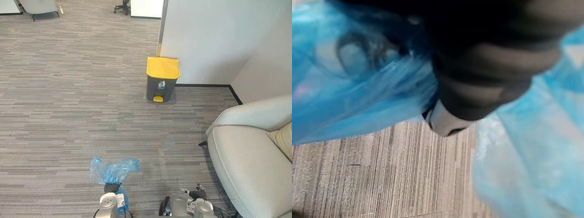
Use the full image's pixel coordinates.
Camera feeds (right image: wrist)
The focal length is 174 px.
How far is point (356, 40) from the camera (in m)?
0.072
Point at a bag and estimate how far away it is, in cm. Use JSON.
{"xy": [312, 93], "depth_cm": 8.4}
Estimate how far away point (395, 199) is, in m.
0.661
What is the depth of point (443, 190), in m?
0.795
